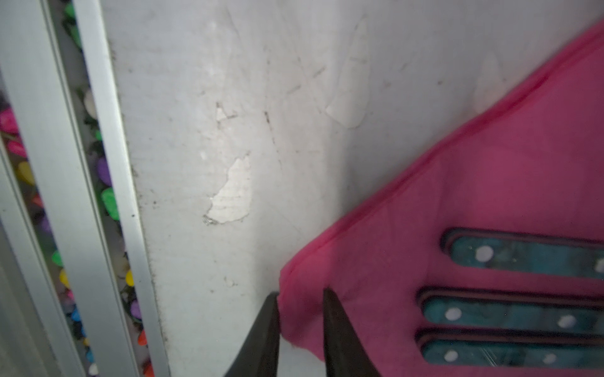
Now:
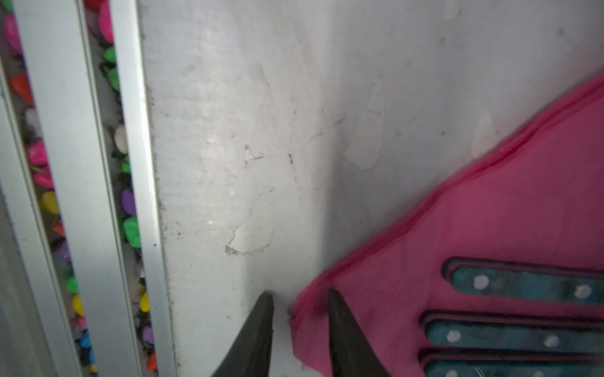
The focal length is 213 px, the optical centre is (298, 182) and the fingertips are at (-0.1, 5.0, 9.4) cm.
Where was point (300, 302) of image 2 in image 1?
[285, 277]
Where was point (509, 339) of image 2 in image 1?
[516, 318]
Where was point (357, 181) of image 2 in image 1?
[342, 142]
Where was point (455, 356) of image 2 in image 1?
[455, 336]
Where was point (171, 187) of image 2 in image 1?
[142, 151]
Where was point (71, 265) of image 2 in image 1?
[53, 239]
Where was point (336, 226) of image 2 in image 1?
[321, 192]
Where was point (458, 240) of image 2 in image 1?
[458, 208]
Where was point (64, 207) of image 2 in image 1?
[40, 177]
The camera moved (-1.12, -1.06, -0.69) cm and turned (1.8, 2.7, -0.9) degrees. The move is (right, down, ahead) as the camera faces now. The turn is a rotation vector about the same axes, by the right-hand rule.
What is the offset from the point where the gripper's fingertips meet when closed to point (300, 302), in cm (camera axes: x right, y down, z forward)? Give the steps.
Same point in image 1: (285, 277)
Lens distortion: small
With the camera's turn undone = (285, 277) rotated by (-1.8, -2.7, 0.9) degrees = (273, 285)
Parallax in x = 273 − 300 = -27 px
Pixels from centre = 273 − 298 = -25 px
Depth = (focal length × move right − pixels from centre × move ahead) ÷ parallax = (213 × (-1.12) − (-25) × (-0.69)) ÷ (-27) = (-238.56 − 17.25) ÷ (-27) = -255.81 ÷ (-27) = 9.5 cm
Right of the camera ≈ 0.1 cm
Down from the camera ≈ 5.1 cm
From the fingertips = (right, down, depth) − fingertips = (0.1, 5.1, 9.5) − (-0.1, 5.0, 9.4) = (0.2, 0.1, 0.1) cm
If I closed now, would that point be between the fingertips? yes
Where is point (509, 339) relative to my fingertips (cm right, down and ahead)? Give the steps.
Same point in image 1: (516, 318)
Lens distortion: small, but non-square pixels can throw off triangulation
Estimated depth ≈ 9.7 cm
Right of the camera ≈ 9.7 cm
Down from the camera ≈ 6.8 cm
From the fingertips = (right, down, depth) − fingertips = (9.7, 6.8, 9.7) − (-0.1, 5.0, 9.4) = (9.8, 1.8, 0.3) cm
If I closed now, would that point be between the fingertips? no
